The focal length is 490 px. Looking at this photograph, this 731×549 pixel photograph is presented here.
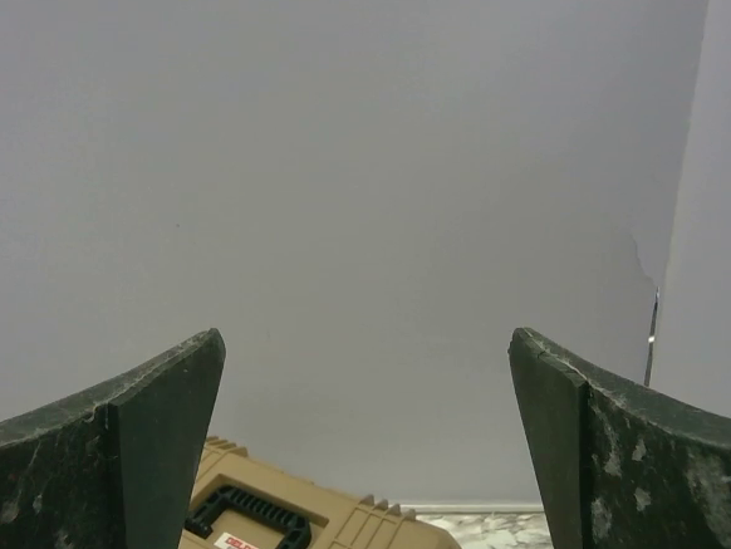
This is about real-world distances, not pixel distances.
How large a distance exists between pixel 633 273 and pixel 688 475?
670 mm

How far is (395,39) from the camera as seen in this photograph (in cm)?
57.2

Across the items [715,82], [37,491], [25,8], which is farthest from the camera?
[25,8]

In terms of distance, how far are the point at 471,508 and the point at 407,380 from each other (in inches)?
10.15

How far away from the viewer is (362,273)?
0.679m

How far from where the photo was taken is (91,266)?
28.08 inches

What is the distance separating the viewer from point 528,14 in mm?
553

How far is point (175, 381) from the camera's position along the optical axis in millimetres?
118

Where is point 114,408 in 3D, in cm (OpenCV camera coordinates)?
(-4.6, 2.5, 9.2)

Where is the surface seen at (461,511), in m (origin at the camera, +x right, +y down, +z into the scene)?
(0.157, 0.387, 0.792)

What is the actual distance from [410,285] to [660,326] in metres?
0.357

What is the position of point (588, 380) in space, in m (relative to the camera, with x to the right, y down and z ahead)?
(0.044, 0.021, 0.096)

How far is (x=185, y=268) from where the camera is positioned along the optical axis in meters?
0.700

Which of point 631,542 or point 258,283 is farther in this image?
point 258,283

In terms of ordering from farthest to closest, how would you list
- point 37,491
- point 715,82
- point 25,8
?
point 25,8
point 715,82
point 37,491

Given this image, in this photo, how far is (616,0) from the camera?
21.38 inches

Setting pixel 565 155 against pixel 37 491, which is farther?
pixel 565 155

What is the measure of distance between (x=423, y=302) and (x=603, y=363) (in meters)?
0.280

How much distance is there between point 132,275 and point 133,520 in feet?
2.229

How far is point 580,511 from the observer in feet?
0.312

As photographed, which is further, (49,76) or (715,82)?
(49,76)

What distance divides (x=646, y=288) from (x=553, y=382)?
25.29 inches

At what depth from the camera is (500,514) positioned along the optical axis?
778mm
